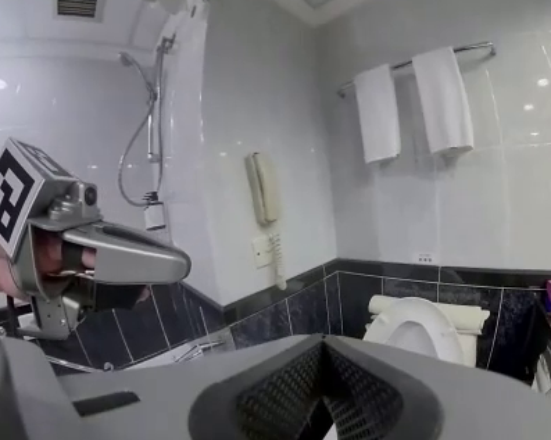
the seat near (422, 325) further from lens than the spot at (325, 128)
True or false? false
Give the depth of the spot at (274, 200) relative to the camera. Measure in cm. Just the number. 63.1
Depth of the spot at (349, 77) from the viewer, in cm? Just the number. 77.8
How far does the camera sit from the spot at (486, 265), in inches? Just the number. 17.9
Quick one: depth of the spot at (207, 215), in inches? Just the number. 22.5
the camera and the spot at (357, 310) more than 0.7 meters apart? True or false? true
